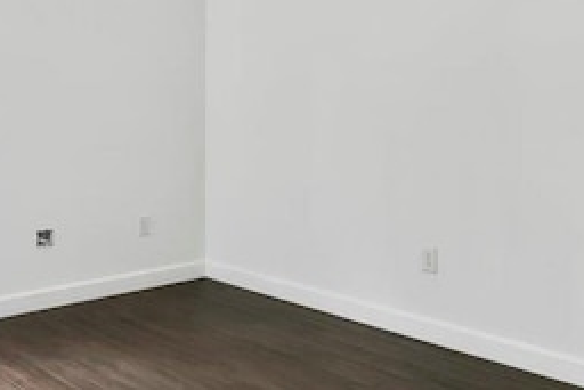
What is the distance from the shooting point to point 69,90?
4.28 m

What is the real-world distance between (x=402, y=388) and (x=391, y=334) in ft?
2.34

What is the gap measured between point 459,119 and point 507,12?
0.53m

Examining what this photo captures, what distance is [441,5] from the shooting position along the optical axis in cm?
384

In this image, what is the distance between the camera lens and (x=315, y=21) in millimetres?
4350

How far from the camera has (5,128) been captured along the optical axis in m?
3.99

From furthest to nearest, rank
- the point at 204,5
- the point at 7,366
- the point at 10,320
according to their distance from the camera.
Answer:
1. the point at 204,5
2. the point at 10,320
3. the point at 7,366

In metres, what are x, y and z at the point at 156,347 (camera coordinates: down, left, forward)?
(0.72, 0.65, 3.79)

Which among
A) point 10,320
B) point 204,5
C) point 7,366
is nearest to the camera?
point 7,366

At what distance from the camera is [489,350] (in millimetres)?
3836

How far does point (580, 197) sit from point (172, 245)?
2.43m

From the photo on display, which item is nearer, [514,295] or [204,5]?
[514,295]

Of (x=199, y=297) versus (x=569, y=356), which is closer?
(x=569, y=356)

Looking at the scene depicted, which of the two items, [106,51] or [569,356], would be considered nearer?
[569,356]

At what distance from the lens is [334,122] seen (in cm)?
432

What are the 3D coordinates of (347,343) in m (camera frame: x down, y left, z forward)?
(0.70, -0.25, 3.98)

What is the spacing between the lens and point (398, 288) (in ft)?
13.6

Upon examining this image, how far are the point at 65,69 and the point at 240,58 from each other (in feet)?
3.63

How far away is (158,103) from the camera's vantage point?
15.6 ft

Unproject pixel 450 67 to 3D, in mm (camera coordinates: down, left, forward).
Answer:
(-612, -730, 3837)

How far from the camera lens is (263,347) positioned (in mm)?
3867

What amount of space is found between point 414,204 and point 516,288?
606mm

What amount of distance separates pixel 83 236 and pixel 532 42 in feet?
8.39
